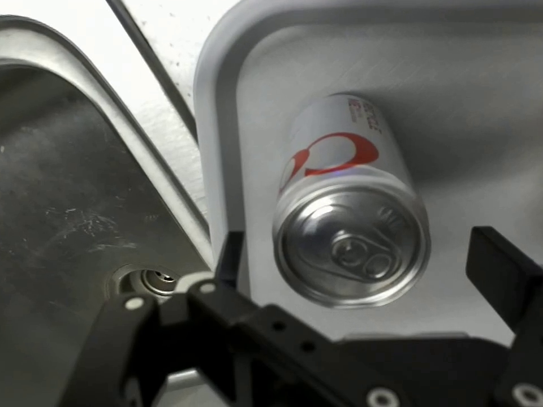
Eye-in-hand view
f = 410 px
[request] How far is it from the surface at <468, 390> over to the surface at <427, 390>?
[reply] 0.3 inches.
[request] depth of the surface at <208, 108>
[reply] 8.5 inches.
[request] Farther one, the surface at <55, 46> or the surface at <405, 230>?
[reply] The surface at <55, 46>.
[request] How far would I have to move to get from the surface at <405, 230> to the surface at <487, 44> in a straight line?
[reply] 4.8 inches.
[request] Find the distance between the surface at <373, 375> and the surface at <55, 46>.
[reply] 9.4 inches.
